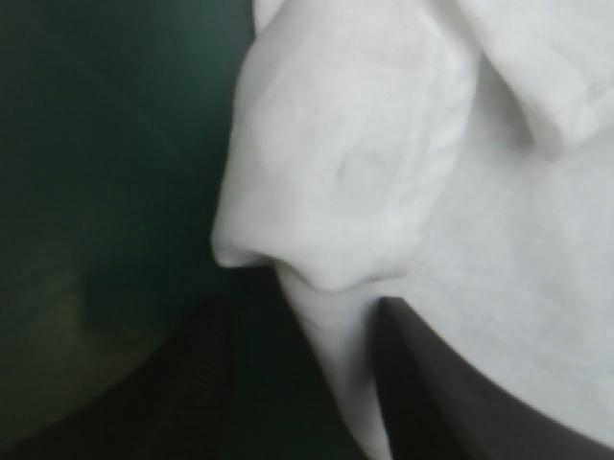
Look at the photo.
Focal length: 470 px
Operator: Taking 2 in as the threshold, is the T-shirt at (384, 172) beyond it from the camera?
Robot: yes
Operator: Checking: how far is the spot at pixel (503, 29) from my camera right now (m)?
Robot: 0.101
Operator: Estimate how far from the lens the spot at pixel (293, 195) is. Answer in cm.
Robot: 10.1
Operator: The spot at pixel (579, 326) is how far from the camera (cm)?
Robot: 12.4
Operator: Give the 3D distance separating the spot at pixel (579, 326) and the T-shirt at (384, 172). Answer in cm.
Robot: 6.8
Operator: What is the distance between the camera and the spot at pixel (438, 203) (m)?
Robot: 0.117
